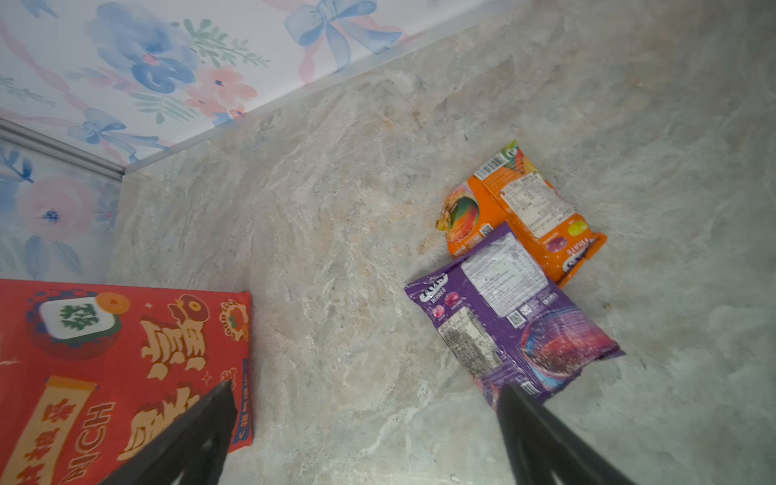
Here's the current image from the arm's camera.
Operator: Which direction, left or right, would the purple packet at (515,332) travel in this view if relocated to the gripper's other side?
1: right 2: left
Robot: 2
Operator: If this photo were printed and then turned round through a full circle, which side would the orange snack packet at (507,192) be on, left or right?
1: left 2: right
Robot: 2
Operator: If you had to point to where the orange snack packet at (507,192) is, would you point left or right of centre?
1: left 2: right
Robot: 2
